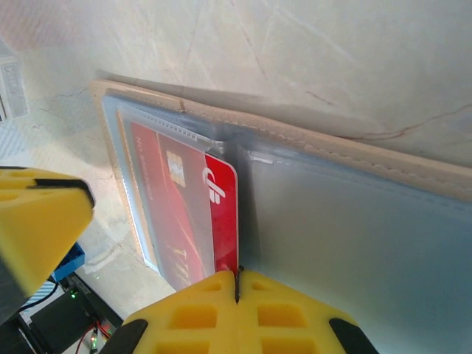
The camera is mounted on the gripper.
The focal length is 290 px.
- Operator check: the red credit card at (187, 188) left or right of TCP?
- Going by the photo, left.
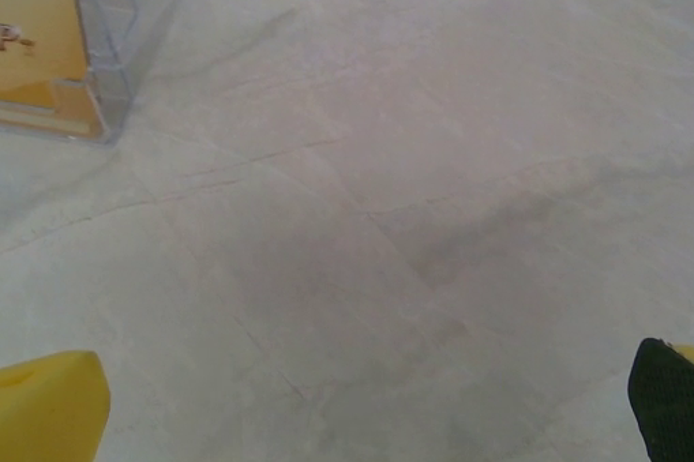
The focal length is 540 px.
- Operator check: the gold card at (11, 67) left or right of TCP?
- Going by the photo, left.
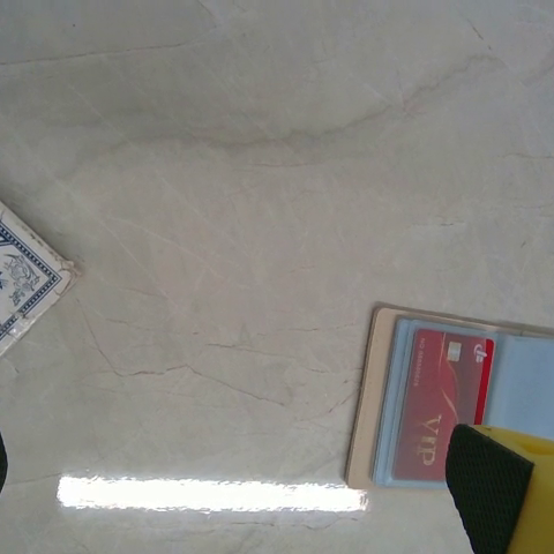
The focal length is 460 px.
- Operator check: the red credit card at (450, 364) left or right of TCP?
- Going by the photo, right.
